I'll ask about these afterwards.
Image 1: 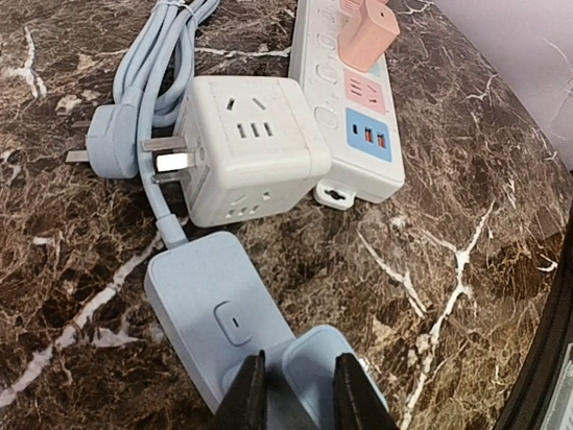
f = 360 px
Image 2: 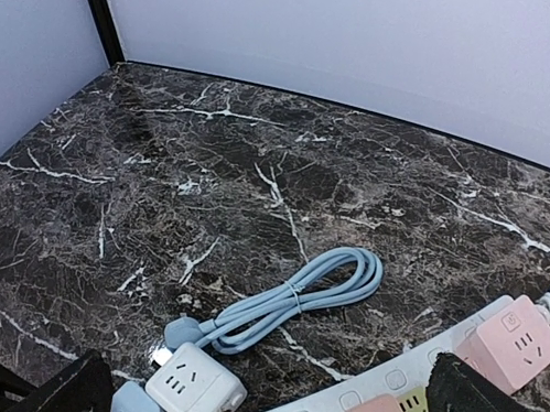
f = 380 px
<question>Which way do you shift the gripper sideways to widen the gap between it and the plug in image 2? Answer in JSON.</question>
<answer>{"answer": "right"}</answer>
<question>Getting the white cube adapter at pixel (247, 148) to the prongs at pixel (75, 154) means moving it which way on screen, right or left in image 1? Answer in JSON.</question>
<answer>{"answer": "left"}</answer>
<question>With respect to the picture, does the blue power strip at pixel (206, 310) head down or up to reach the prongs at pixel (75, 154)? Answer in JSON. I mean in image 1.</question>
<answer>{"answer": "up"}</answer>
